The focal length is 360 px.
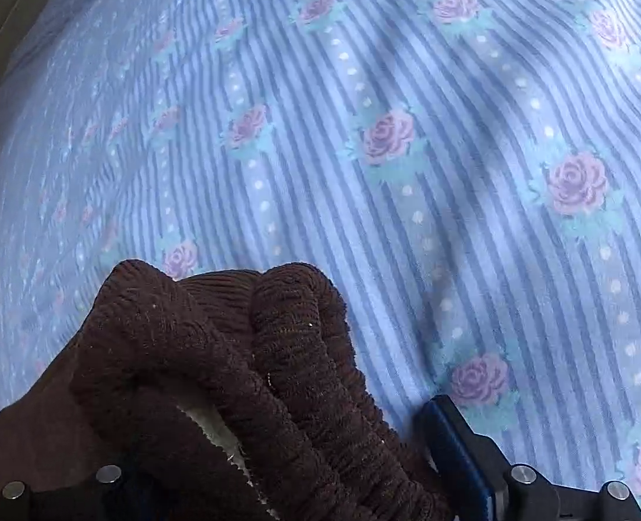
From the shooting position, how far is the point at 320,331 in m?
0.101

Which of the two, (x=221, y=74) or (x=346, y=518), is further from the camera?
(x=221, y=74)

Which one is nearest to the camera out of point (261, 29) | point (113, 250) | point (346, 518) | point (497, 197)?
point (346, 518)

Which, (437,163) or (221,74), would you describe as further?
(221,74)

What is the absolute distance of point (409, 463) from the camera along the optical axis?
90mm

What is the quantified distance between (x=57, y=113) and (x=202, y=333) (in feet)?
1.400

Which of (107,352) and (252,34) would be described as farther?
(252,34)

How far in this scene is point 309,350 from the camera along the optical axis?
96 mm

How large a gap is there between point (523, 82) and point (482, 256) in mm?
63

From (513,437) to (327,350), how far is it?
0.060m

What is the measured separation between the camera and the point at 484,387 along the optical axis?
0.087 meters

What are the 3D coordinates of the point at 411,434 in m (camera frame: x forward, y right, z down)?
(0.096, 0.028, 0.051)

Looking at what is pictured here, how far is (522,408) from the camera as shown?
3.16 inches

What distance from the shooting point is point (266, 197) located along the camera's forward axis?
135 millimetres

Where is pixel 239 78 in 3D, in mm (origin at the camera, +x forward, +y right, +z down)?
(159, -39, -91)

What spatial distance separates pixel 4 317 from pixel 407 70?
480 mm

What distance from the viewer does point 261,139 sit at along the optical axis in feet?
0.468

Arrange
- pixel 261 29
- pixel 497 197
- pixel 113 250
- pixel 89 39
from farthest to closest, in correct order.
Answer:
pixel 89 39 → pixel 113 250 → pixel 261 29 → pixel 497 197

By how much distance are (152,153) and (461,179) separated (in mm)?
163

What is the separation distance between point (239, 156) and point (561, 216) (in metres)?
0.123

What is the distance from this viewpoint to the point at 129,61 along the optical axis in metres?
0.239

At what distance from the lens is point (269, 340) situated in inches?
3.87

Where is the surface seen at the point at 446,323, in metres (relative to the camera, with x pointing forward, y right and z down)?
(0.096, 0.035, 0.017)
